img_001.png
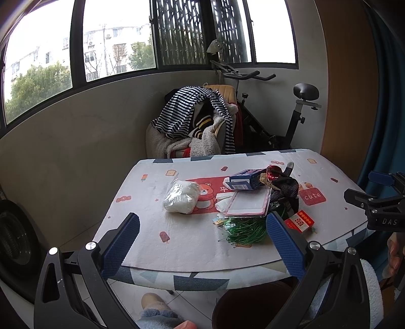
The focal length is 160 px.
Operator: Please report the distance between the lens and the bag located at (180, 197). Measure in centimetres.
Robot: ~42.6 cm.
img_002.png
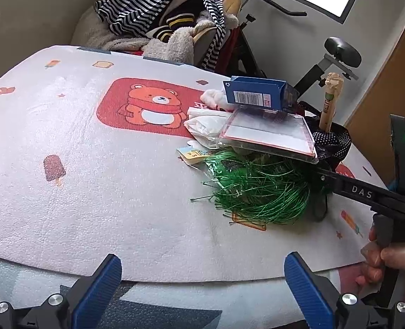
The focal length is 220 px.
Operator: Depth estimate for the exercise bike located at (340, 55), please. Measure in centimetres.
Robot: ~76.0 cm.
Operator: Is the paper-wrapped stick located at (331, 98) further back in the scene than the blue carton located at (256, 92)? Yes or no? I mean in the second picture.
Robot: No.
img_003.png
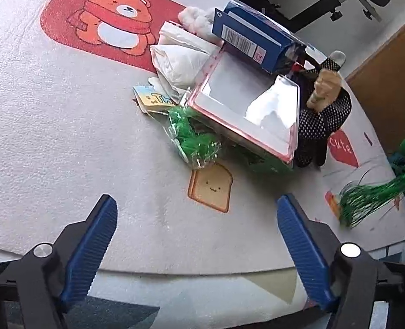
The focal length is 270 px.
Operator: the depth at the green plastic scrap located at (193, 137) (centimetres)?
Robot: ~20.6 cm.
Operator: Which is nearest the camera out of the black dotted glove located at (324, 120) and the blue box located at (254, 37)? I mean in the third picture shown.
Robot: The blue box.
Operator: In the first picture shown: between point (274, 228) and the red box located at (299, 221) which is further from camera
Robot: The red box located at (299, 221).
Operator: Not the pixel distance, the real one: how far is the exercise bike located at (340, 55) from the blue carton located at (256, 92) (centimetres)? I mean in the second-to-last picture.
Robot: ~86.9 cm.
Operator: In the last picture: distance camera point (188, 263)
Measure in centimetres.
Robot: ~17.6 cm.
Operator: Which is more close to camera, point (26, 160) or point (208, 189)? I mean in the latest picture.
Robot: Point (26, 160).
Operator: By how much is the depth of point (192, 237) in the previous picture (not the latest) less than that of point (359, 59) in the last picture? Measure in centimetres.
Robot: 89.0 cm.
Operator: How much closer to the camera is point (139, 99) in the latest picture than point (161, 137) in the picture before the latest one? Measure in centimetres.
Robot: 4.4 cm.
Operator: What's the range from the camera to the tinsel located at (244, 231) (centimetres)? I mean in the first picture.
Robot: ~33.5 cm.
